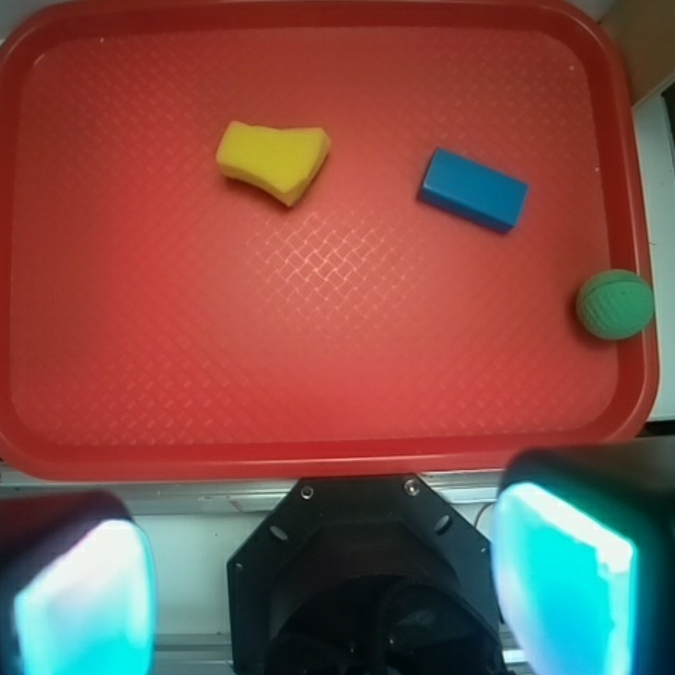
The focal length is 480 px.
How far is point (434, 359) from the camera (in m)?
0.29
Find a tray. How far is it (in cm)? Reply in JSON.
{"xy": [323, 447], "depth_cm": 28.1}
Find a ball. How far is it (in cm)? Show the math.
Position in the image: (613, 305)
Edge pixels: (576, 305), (654, 305)
Size in pixels = 654 - 576 = 78 px
Actual size ≈ 4.1 cm
Depth = focal length × actual size / size in pixels = 480 × 4.1 / 78 = 25.2 cm
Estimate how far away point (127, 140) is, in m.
0.29
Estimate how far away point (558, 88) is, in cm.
30.2
